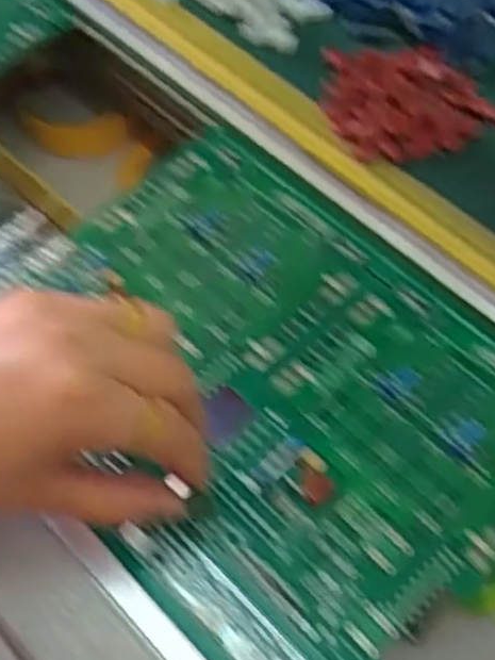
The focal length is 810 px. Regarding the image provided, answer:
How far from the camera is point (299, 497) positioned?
308mm

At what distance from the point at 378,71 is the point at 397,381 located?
0.16 m

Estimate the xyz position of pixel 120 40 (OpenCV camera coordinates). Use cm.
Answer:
(-6.7, -15.4, 44.5)

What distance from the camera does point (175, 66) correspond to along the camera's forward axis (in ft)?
1.41

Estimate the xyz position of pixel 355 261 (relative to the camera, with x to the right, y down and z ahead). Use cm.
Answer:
(4.9, -3.1, 36.5)

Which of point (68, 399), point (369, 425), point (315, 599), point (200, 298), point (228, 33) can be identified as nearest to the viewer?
point (68, 399)

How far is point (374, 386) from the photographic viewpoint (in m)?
0.33

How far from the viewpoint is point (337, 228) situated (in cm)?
37.4

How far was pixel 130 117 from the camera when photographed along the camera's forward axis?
49.4 cm

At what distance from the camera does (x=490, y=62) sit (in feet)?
1.31

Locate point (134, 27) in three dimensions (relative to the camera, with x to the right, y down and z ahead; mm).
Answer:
(-61, -163, 450)

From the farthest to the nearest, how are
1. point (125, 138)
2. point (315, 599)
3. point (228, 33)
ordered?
point (125, 138), point (228, 33), point (315, 599)

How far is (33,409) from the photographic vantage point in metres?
0.24

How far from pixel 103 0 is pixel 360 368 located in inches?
10.59

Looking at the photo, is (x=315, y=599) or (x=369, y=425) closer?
(x=315, y=599)

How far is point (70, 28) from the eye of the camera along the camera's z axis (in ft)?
1.53

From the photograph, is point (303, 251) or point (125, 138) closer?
point (303, 251)

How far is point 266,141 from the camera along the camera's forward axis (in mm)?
400

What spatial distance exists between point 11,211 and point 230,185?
0.628 feet

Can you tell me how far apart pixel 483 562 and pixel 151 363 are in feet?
0.47

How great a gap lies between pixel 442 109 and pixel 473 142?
0.02 m

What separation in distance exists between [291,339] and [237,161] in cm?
10.2

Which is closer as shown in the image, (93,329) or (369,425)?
(93,329)
